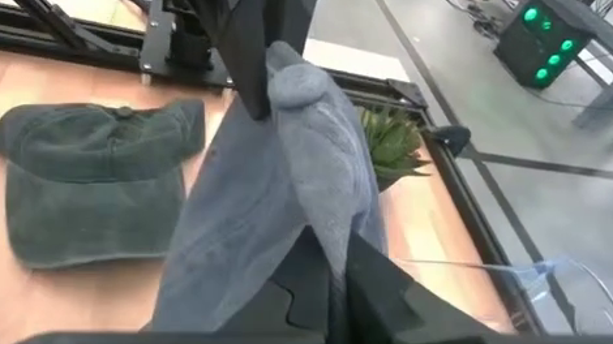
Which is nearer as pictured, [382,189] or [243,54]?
[243,54]

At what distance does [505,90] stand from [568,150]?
0.589 metres

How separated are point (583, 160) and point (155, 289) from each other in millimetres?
3037

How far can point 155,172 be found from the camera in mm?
400

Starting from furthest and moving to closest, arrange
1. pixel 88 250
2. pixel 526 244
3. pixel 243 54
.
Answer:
pixel 526 244 → pixel 88 250 → pixel 243 54

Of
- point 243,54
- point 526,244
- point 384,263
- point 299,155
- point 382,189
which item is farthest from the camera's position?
point 526,244

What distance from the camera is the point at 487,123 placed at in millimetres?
2642

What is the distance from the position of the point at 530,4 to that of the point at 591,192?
1.593 metres

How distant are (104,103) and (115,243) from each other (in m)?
0.223

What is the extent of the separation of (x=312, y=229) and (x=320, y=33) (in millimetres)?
2713

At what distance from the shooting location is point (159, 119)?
17.17 inches

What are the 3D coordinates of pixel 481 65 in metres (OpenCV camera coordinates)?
(1.305, -0.792, 3.222)

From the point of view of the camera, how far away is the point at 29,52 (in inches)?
19.63

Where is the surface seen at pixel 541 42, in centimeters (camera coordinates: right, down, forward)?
(171.7, -94.7, 317.2)

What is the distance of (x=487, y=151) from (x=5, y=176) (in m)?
2.421

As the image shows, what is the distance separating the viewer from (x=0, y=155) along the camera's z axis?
1.290 feet

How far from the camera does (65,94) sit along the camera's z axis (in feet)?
1.571

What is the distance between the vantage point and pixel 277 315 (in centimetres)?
6.2

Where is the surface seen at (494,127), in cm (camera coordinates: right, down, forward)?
(115.3, -27.5, 264.8)

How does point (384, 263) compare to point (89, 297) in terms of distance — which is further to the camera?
point (89, 297)

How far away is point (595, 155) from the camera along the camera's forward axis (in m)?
2.837

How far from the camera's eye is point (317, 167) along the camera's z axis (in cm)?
10.4

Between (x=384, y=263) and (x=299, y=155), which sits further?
(x=299, y=155)
